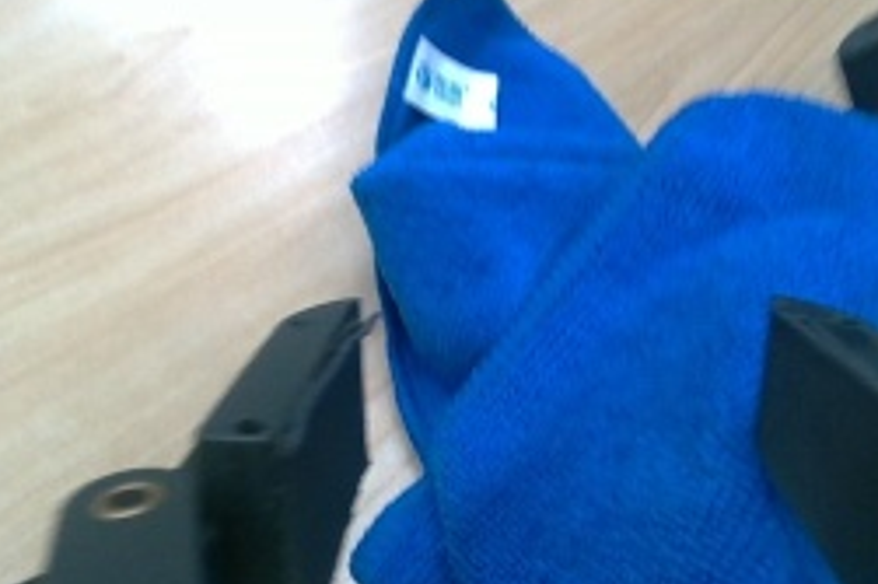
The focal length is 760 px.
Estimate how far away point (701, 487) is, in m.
0.131
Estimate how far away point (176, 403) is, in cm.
18.1
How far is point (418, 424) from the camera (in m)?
0.175
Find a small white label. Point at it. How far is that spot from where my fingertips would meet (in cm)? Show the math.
Where the fingertips would meet: at (552, 354), depth ~ 11.2 cm
Small white label: at (449, 89), depth ~ 22.7 cm
Forward = object depth - fingertip depth = 22.7 - 11.2 = 11.5 cm
Right of the fingertips ~ -2.0 cm
Down from the fingertips ~ -7.3 cm
Total distance = sqrt(forward**2 + right**2 + down**2) = sqrt(11.5**2 + (-2.0)**2 + (-7.3)**2) = 13.8 cm
